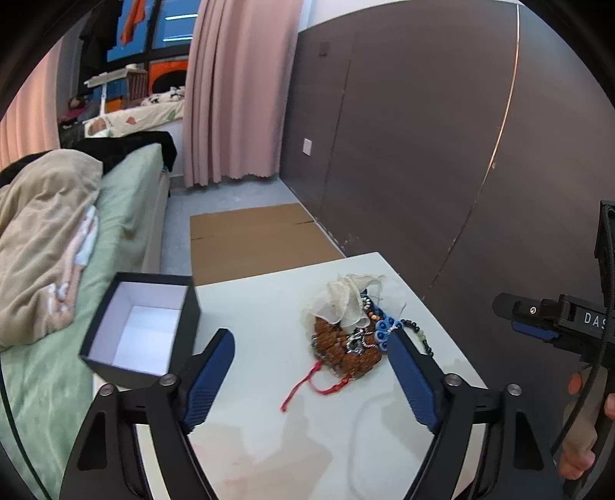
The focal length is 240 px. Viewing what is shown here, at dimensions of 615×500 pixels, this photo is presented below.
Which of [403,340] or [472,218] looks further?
[472,218]

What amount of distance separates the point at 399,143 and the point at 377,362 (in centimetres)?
72.9

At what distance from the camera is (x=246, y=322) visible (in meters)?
0.27

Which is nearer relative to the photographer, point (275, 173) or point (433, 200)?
point (433, 200)

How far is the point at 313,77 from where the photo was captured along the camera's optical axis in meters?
1.03

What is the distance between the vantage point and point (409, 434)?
0.595 feet

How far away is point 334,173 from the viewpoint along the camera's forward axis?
42.43 inches

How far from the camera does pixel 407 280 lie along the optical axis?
30.89 inches

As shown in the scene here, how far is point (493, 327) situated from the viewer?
19.13 inches

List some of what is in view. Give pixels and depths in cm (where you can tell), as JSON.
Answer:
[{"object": "red cord", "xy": [317, 367]}, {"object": "open black box", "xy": [140, 327], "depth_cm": 22.5}, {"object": "crumpled cream pouch", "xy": [346, 298], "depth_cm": 24.8}, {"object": "white counter", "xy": [269, 384], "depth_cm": 21.4}]

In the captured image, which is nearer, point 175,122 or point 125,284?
point 125,284

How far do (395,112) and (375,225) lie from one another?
0.44 m

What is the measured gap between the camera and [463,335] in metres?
0.59

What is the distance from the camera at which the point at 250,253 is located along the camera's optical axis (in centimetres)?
105.0

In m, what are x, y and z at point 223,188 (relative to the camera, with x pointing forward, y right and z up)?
(1.531, -0.602, 0.555)

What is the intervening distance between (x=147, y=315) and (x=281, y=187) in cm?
155.2

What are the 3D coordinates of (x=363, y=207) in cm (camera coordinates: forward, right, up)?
(93.5, 22.4, 24.5)

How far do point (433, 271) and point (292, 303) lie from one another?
0.56m
